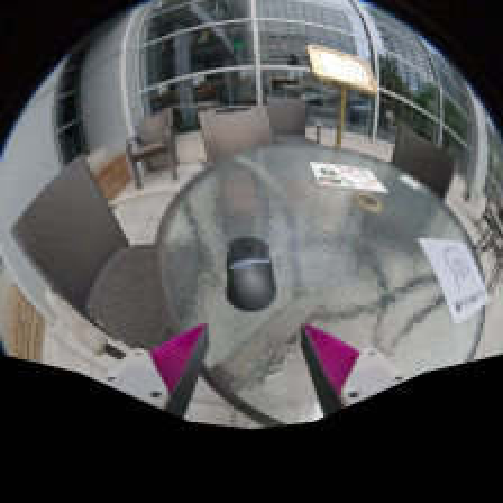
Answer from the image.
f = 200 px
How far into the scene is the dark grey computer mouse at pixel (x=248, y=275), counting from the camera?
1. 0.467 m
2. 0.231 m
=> 2
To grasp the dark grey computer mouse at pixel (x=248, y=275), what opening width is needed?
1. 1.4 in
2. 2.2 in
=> 2
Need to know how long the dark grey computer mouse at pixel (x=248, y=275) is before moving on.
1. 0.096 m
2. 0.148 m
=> 1
